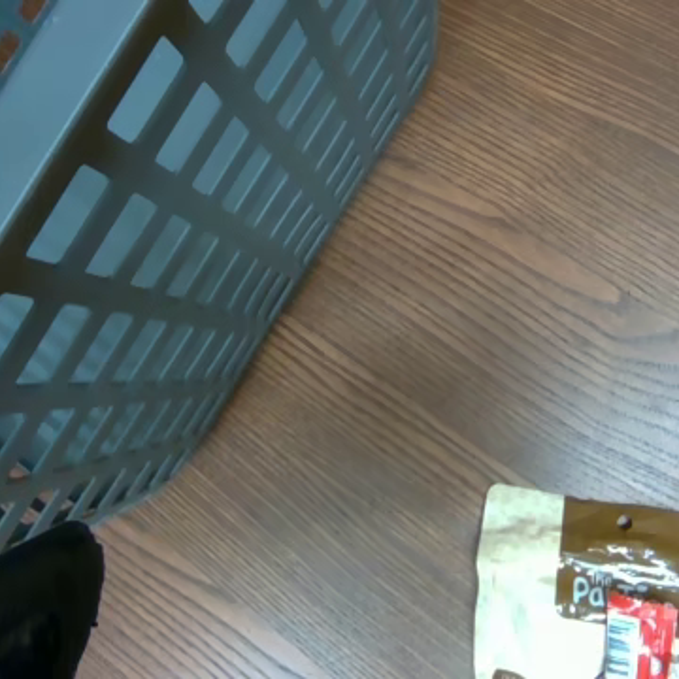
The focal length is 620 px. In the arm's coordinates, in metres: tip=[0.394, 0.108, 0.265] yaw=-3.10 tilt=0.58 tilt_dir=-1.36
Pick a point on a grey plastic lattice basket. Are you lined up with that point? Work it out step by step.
Grey plastic lattice basket: pixel (95, 159)
Where the gripper would land: (466, 448)
Gap right in the picture ≈ -0.079 m
Gap up in the picture ≈ 0.080 m
Picture right, in the arm's axes = (cos(yaw), sin(yaw)) = (cos(-3.10), sin(-3.10)) = (-0.999, -0.042)
Picture up, in the arm's axes = (-sin(yaw), cos(yaw)) = (0.042, -0.999)
Move = gap right * picture right + gap up * picture up = -0.079 * (-0.999, -0.042) + 0.080 * (0.042, -0.999) = (0.082, -0.077) m
Goal = tip + move = (0.394, 0.108) + (0.082, -0.077) = (0.476, 0.031) m
Distance to move = sqrt(0.082^2 + (-0.077)^2) = 0.112 m
Lined up (within 0.02 m)? 0.112 >= 0.02, so no
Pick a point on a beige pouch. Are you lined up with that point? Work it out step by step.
Beige pouch: pixel (568, 547)
Where the gripper would land: (466, 448)
Gap right in the picture ≈ 0.057 m
Gap up in the picture ≈ -0.054 m
Picture right, in the arm's axes = (cos(yaw), sin(yaw)) = (cos(-3.10), sin(-3.10)) = (-0.999, -0.042)
Picture up, in the arm's axes = (-sin(yaw), cos(yaw)) = (0.042, -0.999)
Move = gap right * picture right + gap up * picture up = 0.057 * (-0.999, -0.042) + (-0.054) * (0.042, -0.999) = (-0.059, 0.052) m
Goal = tip + move = (0.394, 0.108) + (-0.059, 0.052) = (0.335, 0.160) m
Distance to move = sqrt((-0.059)^2 + 0.052^2) = 0.079 m
Lined up (within 0.02 m)? 0.079 >= 0.02, so no
